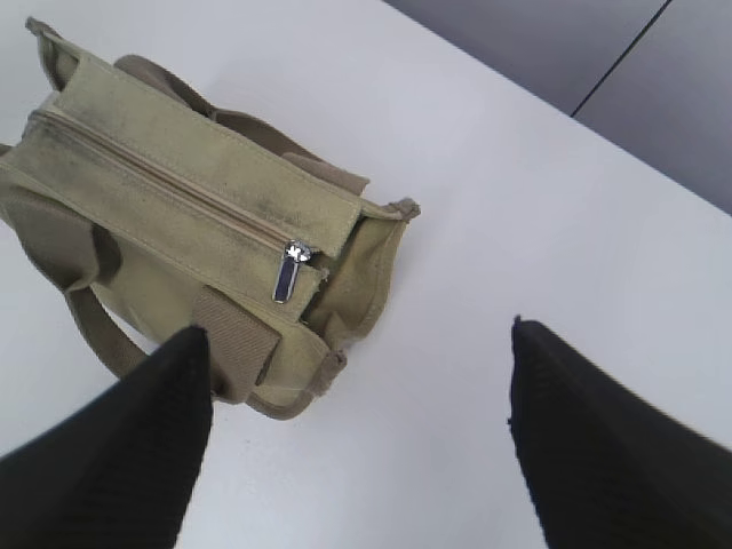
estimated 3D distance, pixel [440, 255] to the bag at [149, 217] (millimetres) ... 248
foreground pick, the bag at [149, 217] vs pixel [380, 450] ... bag at [149, 217]
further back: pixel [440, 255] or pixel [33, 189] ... pixel [440, 255]
